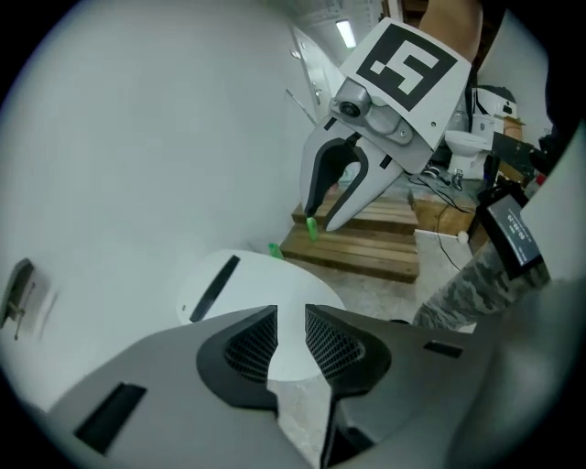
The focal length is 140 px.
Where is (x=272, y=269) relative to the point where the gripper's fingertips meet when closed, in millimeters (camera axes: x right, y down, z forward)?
(-82, 74, 392)

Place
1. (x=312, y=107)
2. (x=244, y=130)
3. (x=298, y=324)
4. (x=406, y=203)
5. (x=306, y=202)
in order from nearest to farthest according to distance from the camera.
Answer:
(x=306, y=202), (x=298, y=324), (x=244, y=130), (x=406, y=203), (x=312, y=107)

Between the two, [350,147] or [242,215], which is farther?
[242,215]

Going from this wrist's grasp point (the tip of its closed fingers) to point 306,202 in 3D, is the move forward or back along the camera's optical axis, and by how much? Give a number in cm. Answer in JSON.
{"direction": "forward", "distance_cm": 4.8}

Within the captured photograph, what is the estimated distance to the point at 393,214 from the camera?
0.902m

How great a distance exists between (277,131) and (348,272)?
3.971 ft

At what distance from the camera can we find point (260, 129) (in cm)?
81.2

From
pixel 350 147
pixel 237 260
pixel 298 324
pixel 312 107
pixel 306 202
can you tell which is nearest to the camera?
pixel 350 147

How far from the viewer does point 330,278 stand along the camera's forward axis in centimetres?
92.9

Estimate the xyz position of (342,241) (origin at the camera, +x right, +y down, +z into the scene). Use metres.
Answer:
(0.381, 0.045, 1.006)

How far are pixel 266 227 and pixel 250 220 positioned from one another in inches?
6.70

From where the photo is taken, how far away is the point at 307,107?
1292 millimetres

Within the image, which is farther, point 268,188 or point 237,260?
point 268,188

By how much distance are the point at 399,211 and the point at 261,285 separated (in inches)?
42.99

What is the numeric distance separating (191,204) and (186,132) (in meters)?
0.343

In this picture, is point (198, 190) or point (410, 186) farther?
point (410, 186)

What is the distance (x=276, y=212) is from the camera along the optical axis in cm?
108.8

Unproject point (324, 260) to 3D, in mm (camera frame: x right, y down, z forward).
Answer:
(229, 179, 961)

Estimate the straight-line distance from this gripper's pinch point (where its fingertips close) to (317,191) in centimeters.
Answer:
11.3

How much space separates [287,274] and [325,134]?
0.434 m

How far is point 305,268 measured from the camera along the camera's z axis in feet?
3.436

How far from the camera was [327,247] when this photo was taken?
39.82 inches

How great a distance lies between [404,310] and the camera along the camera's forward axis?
2.019ft

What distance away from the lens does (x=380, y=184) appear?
103 millimetres

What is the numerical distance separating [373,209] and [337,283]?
64.8 centimetres

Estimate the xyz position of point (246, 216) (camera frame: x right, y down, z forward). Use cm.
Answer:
(-28.5, -11.8, 83.8)

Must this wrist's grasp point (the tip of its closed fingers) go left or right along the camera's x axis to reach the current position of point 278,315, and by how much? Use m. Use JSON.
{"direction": "left", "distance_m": 0.048}
